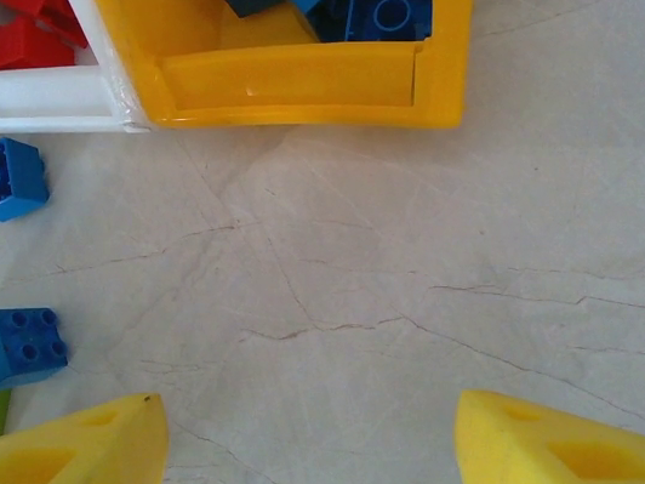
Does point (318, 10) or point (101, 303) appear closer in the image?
point (318, 10)

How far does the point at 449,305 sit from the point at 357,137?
0.08m

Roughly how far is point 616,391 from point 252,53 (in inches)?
6.54

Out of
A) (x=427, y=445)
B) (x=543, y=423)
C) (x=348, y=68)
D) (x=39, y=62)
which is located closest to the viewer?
(x=543, y=423)

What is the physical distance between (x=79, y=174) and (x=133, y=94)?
0.08 meters

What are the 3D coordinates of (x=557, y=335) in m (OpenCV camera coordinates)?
(0.081, 0.032, 0.168)

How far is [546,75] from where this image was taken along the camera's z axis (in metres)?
0.18

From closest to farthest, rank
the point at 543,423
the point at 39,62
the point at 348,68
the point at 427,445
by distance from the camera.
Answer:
the point at 543,423, the point at 348,68, the point at 427,445, the point at 39,62

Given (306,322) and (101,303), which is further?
(101,303)

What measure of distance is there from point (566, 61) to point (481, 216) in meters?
0.06

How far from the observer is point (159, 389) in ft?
0.69

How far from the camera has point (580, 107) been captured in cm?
17.3

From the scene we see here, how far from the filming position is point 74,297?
0.23m

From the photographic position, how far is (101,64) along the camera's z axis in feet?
0.57

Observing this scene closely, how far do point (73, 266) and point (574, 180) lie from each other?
8.84 inches

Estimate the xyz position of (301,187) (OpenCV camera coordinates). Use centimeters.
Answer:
(-0.9, -2.3, 20.0)

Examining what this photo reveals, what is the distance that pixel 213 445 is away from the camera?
20.1cm

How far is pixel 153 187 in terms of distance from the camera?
223 mm

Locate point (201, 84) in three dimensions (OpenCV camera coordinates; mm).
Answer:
(-44, -58, 171)

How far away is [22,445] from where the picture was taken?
69mm

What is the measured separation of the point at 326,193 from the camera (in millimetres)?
197

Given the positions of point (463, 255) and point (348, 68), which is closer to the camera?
point (348, 68)

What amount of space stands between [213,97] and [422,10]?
0.266 ft
